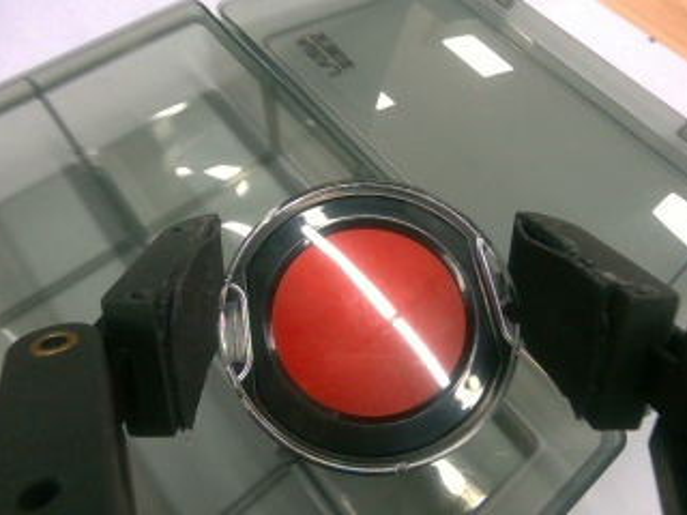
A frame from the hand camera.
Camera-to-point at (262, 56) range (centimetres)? 21.5 centimetres
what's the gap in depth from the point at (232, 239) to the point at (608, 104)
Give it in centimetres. 3.3 centimetres
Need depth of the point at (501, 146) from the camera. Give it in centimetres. 20.0 centimetres
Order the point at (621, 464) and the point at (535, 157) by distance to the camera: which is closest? the point at (621, 464)
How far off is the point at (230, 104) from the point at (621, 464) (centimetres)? 19.8 centimetres
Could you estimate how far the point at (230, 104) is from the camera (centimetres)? 20.2 centimetres
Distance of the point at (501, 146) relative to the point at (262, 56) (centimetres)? 11.5 centimetres
